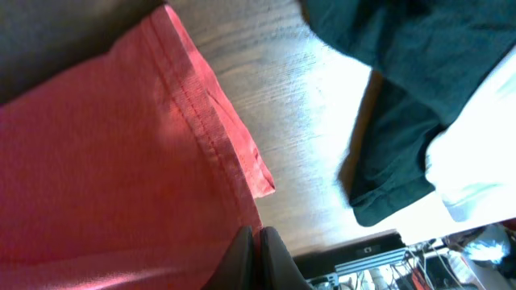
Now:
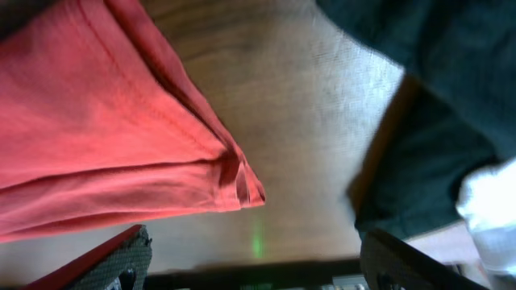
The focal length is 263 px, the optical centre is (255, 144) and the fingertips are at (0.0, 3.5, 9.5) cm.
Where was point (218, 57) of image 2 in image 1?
[242, 70]
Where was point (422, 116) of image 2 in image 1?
[388, 100]
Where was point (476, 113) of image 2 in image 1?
[421, 91]
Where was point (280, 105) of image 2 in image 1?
[286, 103]
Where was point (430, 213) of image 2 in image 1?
[406, 183]
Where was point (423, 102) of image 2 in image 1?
[387, 90]
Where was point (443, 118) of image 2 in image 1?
[401, 100]
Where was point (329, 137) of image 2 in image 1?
[321, 127]
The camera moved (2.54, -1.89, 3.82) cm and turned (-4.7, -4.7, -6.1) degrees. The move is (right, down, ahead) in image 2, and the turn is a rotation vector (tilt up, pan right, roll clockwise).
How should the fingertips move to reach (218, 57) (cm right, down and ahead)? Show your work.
Same point in image 1: (242, 70)
Lens distortion: small
Without the rotation = (242, 70) rotated by (4.7, 4.7, 6.1) degrees = (273, 46)
Parallax in x = 273 - 218 = 55 px
Pixels from centre = 273 - 255 = 18 px
Depth = (focal length · move right - pixels from centre · move ahead) / parallax = (263 · 2.54 - 18 · 3.82) / 55 = (668.02 - 68.76) / 55 = 599.26 / 55 = 10.9 cm
Right of the camera = (x - centre x) · depth / focal length = (218 - 255) · 10.9 / 263 = -1.5 cm
Down from the camera = (y - centre y) · depth / focal length = (57 - 144) · 10.9 / 263 = -3.6 cm
From the fingertips = (right, down, depth) - fingertips = (-1.5, -3.6, 10.9) - (0.0, 3.5, 9.5) = (-1.5, -7.1, 1.4) cm
Between the fingers? no
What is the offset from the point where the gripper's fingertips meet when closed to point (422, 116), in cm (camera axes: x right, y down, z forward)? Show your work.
Same point in image 1: (388, 100)
Lens distortion: small
Without the rotation = (388, 100) rotated by (4.7, 4.7, 6.1) degrees = (424, 91)
Parallax in y = 91 - 116 = -25 px
Pixels from centre = 91 - 144 = -53 px
Depth = (focal length · move down - pixels from centre · move ahead) / parallax = (263 · (-1.89) - (-53) · 3.82) / (-25) = (-497.07 - (-202.46)) / (-25) = -294.61 / (-25) = 11.8 cm
Right of the camera = (x - centre x) · depth / focal length = (422 - 255) · 11.8 / 263 = 7.5 cm
Down from the camera = (y - centre y) · depth / focal length = (116 - 144) · 11.8 / 263 = -1.3 cm
From the fingertips = (right, down, depth) - fingertips = (7.5, -1.3, 11.8) - (0.0, 3.5, 9.5) = (7.5, -4.8, 2.3) cm
Between the fingers? no
